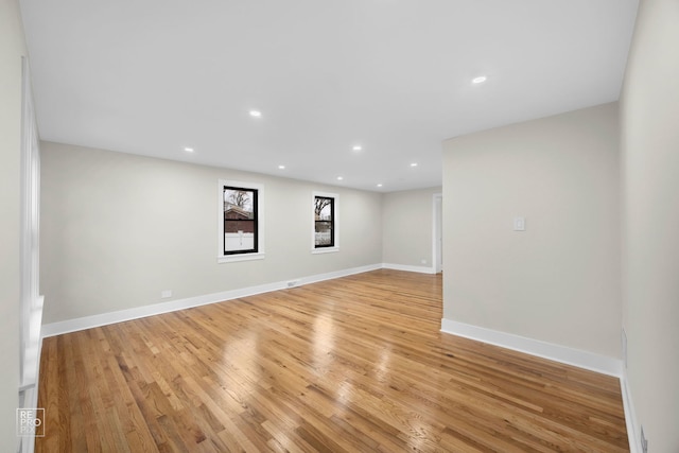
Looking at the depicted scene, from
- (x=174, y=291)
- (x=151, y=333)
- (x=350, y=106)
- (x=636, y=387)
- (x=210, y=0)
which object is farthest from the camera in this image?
(x=174, y=291)

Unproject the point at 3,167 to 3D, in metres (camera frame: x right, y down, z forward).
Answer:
(-1.21, -0.21, 0.97)

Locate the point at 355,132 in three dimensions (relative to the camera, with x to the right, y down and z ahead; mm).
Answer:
(186, -1066, 3033)

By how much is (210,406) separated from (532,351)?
9.68ft

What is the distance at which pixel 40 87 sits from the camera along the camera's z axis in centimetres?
203

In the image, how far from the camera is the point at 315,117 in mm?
2613

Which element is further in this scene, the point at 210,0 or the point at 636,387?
the point at 636,387

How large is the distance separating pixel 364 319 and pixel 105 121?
3738 millimetres

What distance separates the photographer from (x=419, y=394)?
2.07 metres

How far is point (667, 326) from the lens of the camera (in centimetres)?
94

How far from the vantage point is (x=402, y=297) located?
16.2 feet

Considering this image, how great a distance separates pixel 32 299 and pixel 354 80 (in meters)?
3.42

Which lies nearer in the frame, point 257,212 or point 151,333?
point 151,333

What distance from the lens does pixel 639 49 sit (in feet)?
4.38

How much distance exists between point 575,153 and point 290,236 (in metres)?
4.78

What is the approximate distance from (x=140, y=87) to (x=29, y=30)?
63 centimetres

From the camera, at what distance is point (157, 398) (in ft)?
6.68

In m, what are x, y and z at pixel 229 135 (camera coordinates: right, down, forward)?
(-1.27, -1.06, 3.11)

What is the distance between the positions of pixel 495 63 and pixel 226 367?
321cm

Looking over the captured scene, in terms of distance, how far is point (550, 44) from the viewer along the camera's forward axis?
1.55 meters

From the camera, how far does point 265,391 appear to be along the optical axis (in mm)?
2102

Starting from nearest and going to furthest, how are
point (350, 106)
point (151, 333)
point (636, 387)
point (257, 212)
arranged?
1. point (636, 387)
2. point (350, 106)
3. point (151, 333)
4. point (257, 212)

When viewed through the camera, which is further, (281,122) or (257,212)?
(257,212)
